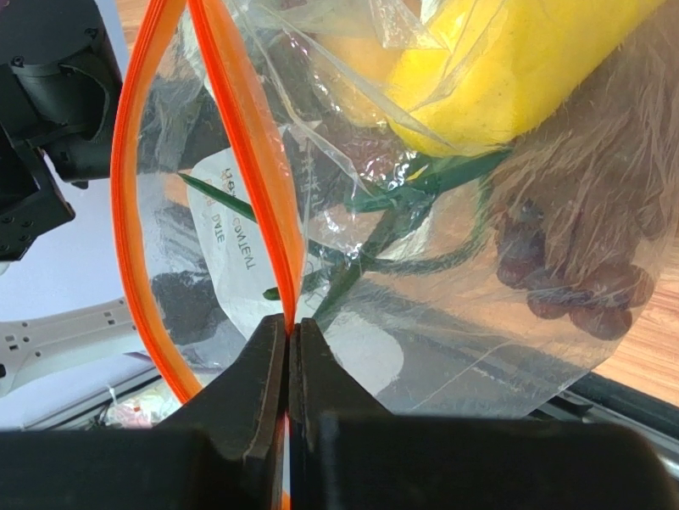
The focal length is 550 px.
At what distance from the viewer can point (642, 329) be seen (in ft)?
1.09

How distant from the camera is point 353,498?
31 millimetres

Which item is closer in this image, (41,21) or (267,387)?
(267,387)

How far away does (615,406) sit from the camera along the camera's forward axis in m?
0.38

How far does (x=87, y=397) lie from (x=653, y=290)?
92.2 cm

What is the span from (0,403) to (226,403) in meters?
0.96

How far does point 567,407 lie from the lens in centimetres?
39.8

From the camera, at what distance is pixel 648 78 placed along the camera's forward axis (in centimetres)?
25.7

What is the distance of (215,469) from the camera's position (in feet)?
0.14

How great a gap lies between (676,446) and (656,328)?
8.8cm

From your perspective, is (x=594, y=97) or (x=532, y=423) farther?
(x=594, y=97)

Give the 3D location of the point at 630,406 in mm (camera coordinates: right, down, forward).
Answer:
(190, 100, 375)

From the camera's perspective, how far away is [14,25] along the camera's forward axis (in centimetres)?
25.2

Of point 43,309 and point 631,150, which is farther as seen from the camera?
point 43,309

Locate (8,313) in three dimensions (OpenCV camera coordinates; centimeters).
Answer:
(-53.7, 9.5, 83.3)

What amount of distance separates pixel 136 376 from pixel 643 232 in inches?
36.67

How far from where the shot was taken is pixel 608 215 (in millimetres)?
275

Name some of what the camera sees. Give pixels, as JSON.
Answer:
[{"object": "yellow fruit", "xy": [515, 50]}, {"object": "orange zipper", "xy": [127, 177]}, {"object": "clear zip-top bag", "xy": [515, 254]}]
